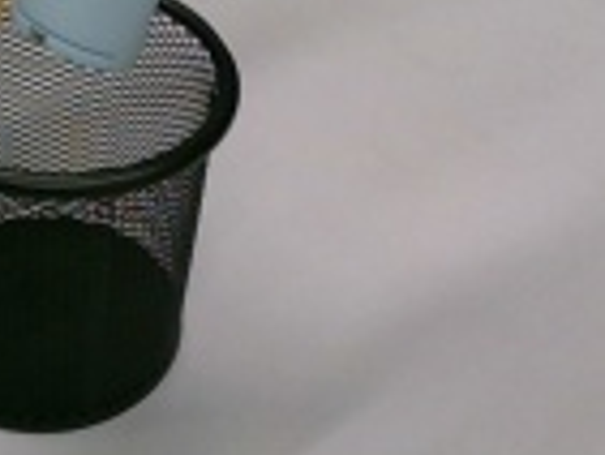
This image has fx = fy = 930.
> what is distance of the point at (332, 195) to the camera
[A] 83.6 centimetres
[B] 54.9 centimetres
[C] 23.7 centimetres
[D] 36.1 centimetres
[D] 36.1 centimetres
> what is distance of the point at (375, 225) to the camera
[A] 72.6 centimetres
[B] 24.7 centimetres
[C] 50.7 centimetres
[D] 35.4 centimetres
[D] 35.4 centimetres
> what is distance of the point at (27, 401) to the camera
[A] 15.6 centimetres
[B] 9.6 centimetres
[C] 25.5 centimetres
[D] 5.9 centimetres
[C] 25.5 centimetres
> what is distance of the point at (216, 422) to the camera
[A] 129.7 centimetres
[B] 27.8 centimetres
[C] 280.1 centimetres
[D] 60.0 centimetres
[B] 27.8 centimetres
